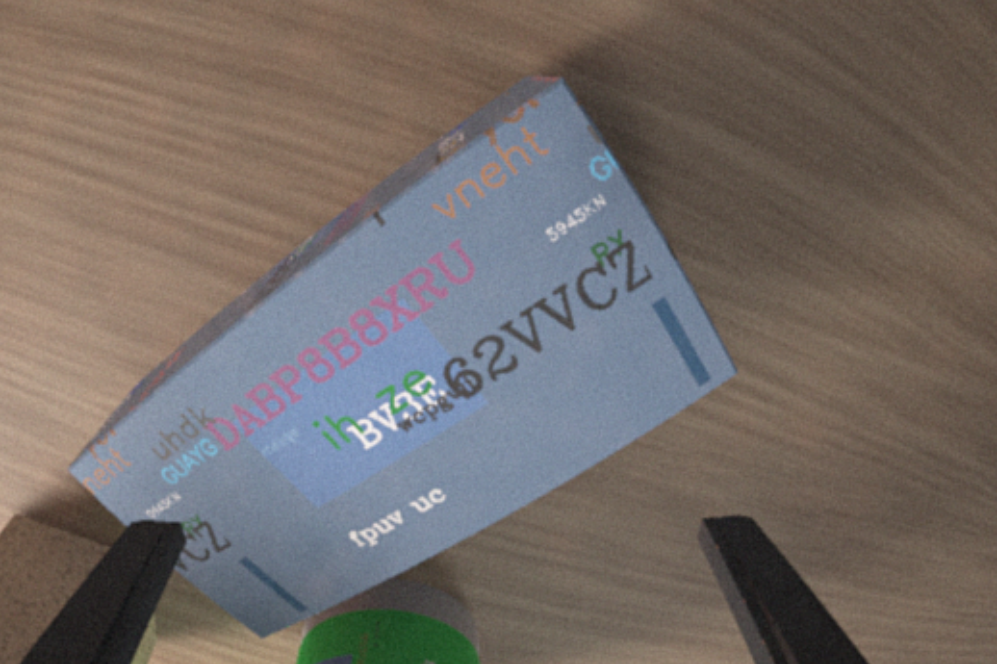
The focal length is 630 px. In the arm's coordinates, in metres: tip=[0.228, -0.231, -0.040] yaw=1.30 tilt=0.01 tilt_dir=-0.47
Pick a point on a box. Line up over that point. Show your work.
Box: at (414, 368)
Going straight down, the gripper lands at: (441, 418)
Gap right in the picture ≈ -0.005 m
Gap up in the picture ≈ 0.012 m
Picture right, in the arm's axes = (cos(yaw), sin(yaw)) = (cos(1.30), sin(1.30)) = (0.267, 0.964)
Picture up, in the arm's axes = (-sin(yaw), cos(yaw)) = (-0.964, 0.267)
Move = gap right × picture right + gap up × picture up = -0.005 × (0.267, 0.964) + 0.012 × (-0.964, 0.267) = (-0.013, -0.002) m
New position = tip + move = (0.228, -0.231) + (-0.013, -0.002) = (0.215, -0.233) m
Length of the move = √((-0.013)² + (-0.002)²) = 0.013 m
Lined up to begin with (within 0.02 m)? 0.013 < 0.02, so yes
